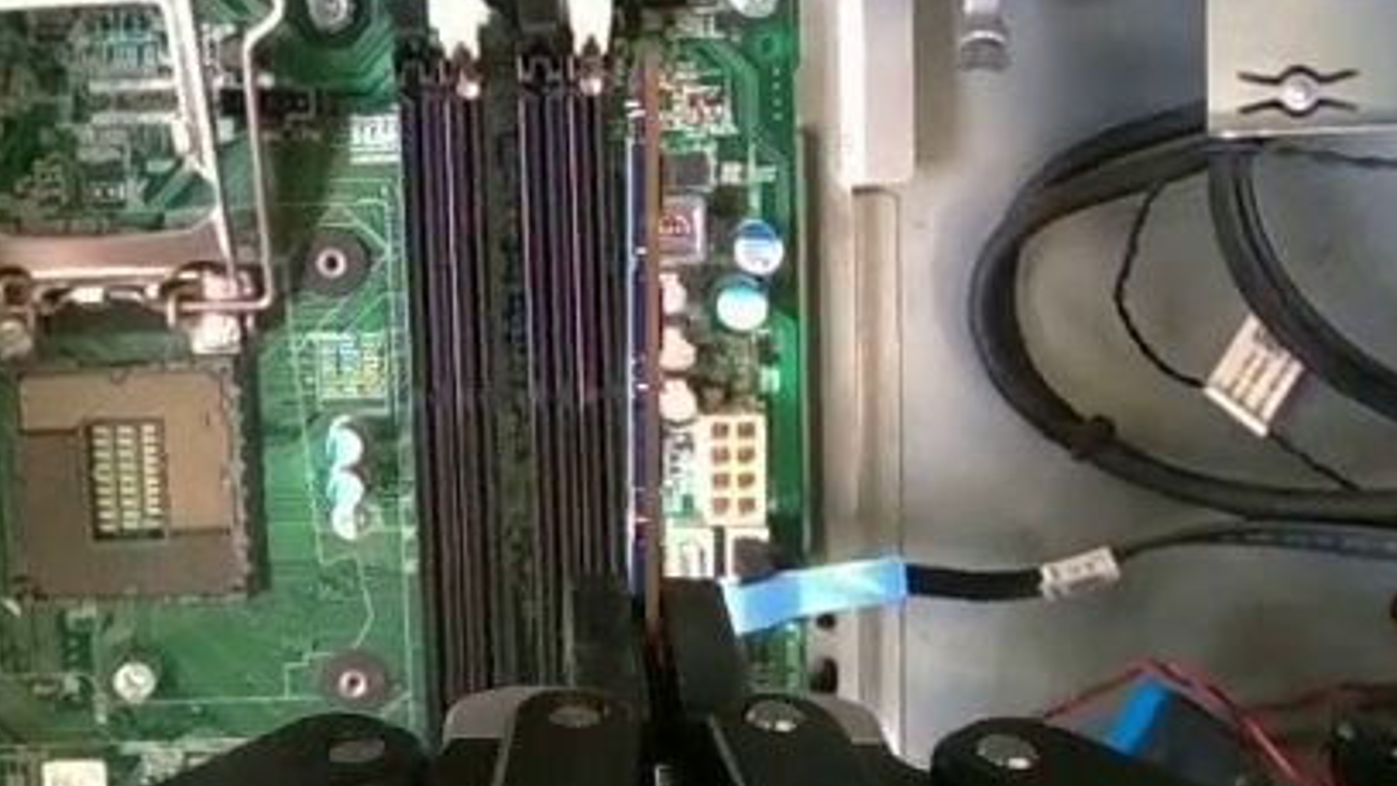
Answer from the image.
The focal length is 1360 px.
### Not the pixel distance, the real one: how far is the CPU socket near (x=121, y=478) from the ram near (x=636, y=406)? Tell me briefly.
~9.1 cm

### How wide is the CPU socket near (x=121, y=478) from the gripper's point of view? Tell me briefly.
I'd say 4.0 cm.

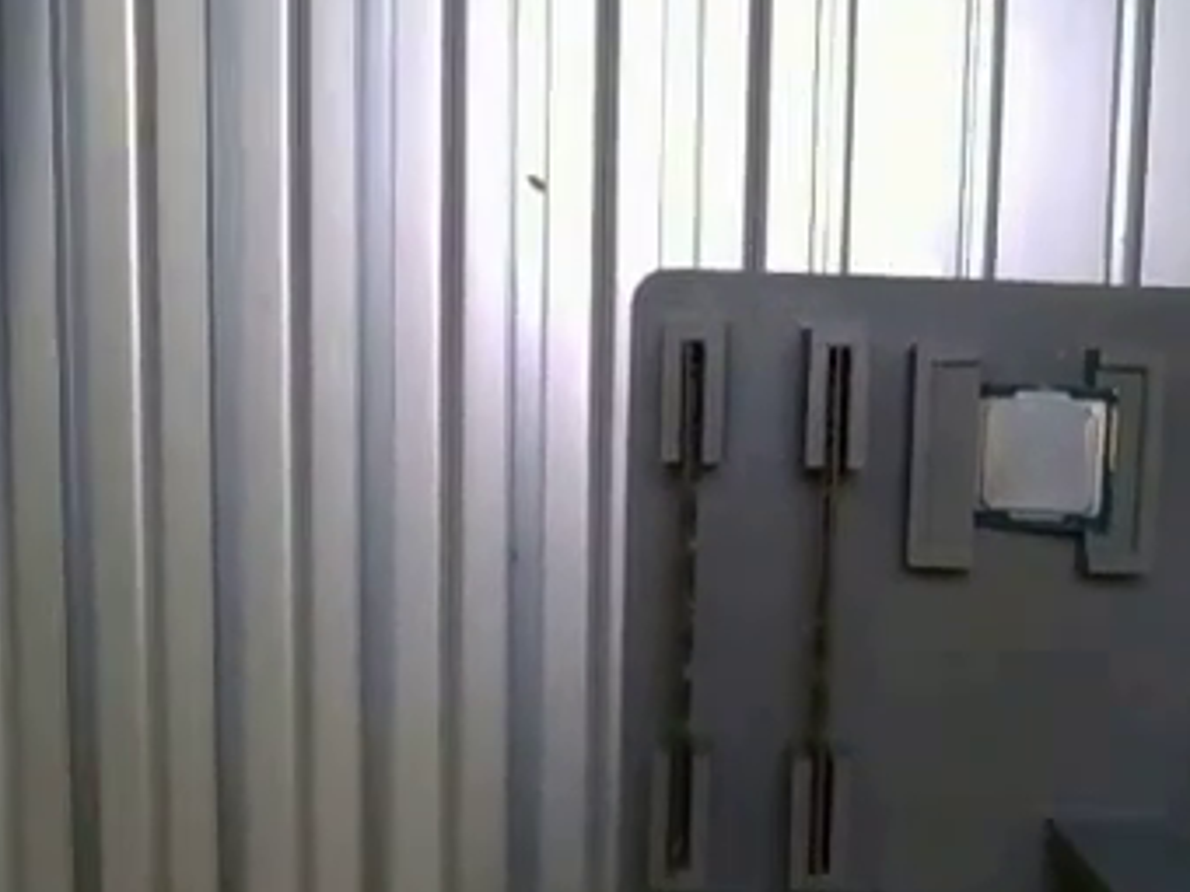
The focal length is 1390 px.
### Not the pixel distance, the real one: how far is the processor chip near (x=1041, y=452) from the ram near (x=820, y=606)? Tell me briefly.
~7.0 cm

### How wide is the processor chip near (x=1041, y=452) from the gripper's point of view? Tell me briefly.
I'd say 3.1 cm.

